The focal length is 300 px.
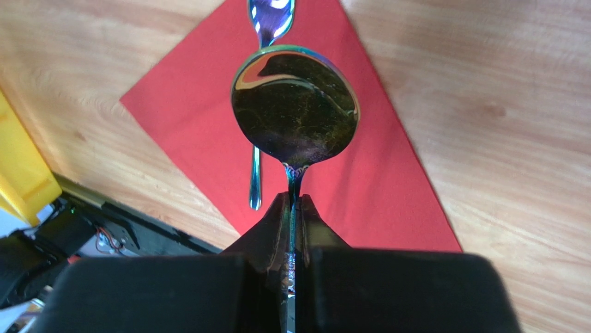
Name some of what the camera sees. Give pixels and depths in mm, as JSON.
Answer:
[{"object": "napkin", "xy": [395, 167], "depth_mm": 172}, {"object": "spoon", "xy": [294, 104], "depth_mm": 104}]

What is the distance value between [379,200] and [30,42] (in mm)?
305

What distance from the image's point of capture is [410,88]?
140 millimetres

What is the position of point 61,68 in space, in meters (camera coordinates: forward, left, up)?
(0.249, 0.195, 0.082)

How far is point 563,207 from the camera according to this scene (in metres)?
0.147

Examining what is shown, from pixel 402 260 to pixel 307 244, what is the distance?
2.05 inches

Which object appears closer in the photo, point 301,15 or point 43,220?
point 301,15

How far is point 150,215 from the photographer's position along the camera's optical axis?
38.7 cm

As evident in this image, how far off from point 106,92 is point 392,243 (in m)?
0.259

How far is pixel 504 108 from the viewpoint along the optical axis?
5.05 inches

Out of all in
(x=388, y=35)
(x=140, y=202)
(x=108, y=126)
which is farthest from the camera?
(x=140, y=202)

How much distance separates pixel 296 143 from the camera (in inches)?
4.40

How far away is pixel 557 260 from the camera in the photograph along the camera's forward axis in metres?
0.168

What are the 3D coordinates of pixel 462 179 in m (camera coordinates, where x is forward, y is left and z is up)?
(0.160, -0.092, -0.007)

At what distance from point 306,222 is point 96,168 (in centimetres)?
35.3

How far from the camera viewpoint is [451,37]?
119mm

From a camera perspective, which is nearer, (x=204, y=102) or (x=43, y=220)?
(x=204, y=102)

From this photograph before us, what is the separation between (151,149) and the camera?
27.6 cm
